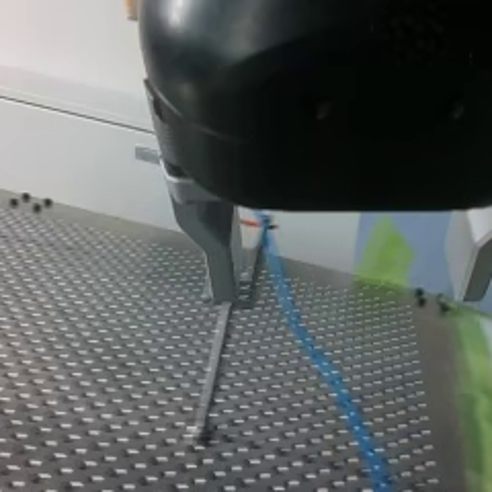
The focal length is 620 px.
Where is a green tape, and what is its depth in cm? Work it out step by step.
Pixel: (388, 253)
Opposite edges: (366, 244), (411, 262)
Apparent size = √((411 − 366)² + (262 − 244)²) = 48 px
Physical size ≈ 6.7 cm
Depth = focal length × physical size / apparent size = 620 × 6.7 / 48 = 86.5 cm
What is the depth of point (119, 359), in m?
0.514
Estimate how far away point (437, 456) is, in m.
0.485
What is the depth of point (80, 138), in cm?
127.0
